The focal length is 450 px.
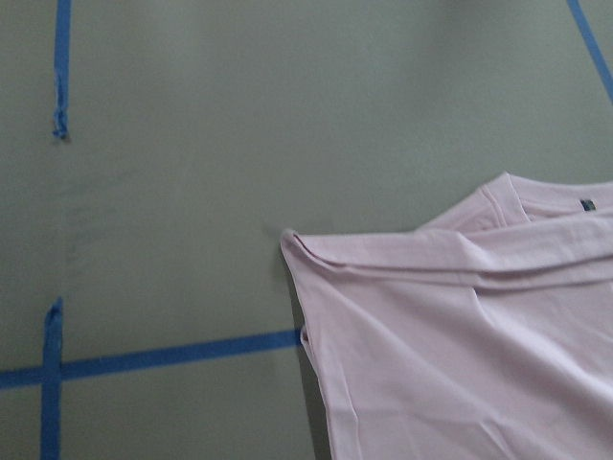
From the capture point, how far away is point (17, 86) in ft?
0.974

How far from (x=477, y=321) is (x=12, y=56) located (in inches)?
13.89

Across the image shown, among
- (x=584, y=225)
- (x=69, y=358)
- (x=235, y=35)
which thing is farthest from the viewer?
(x=235, y=35)

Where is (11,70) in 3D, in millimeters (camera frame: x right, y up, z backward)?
(-201, 110, -301)

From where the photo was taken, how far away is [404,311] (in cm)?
26.5

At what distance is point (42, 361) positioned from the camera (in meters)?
0.242

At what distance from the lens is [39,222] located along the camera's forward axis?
26.7cm

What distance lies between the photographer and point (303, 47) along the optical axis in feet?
1.066

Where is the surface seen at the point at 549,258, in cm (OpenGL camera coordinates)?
(15.5, -1.6, -28.5)

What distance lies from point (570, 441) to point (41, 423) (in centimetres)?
28.9

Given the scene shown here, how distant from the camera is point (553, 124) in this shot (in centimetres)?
32.1

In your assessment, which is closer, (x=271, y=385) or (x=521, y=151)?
(x=271, y=385)

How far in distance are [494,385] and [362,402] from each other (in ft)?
0.254

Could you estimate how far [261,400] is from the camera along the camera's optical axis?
9.64 inches

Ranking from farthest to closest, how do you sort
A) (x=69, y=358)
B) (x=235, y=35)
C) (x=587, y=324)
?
(x=235, y=35)
(x=587, y=324)
(x=69, y=358)

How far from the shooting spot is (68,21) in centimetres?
31.8

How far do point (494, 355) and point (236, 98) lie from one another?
23.3cm

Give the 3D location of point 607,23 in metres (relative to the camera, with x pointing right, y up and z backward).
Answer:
(0.245, 0.170, -0.359)

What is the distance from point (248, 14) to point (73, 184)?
6.93 inches

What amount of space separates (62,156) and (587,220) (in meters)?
0.345

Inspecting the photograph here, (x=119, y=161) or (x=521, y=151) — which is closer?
(x=119, y=161)

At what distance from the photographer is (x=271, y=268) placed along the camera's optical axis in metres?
0.269
